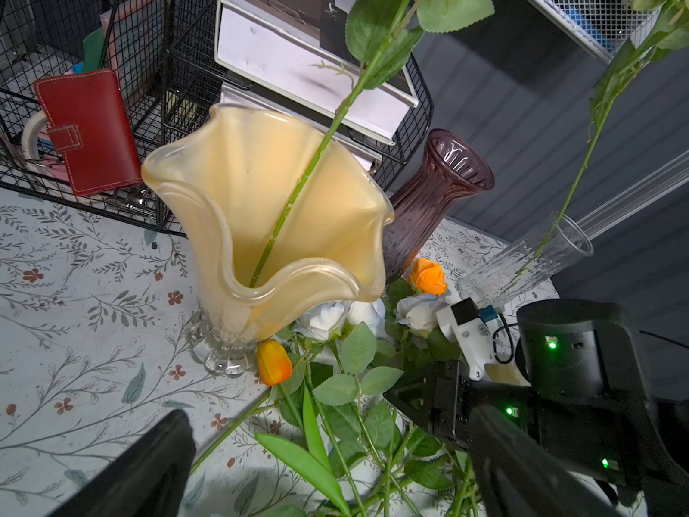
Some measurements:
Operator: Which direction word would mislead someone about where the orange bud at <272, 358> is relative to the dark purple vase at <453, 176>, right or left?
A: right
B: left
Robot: A: right
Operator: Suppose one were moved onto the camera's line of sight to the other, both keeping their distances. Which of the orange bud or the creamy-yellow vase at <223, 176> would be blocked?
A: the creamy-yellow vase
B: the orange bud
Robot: B: the orange bud
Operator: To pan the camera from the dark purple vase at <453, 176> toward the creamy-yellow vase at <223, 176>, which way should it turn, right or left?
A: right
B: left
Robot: B: left
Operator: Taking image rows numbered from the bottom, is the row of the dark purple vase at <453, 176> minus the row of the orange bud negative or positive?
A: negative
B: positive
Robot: B: positive
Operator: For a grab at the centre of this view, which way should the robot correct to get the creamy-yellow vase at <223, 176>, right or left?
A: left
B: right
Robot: A: left
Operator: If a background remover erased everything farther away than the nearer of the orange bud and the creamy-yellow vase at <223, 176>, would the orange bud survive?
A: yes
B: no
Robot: B: no
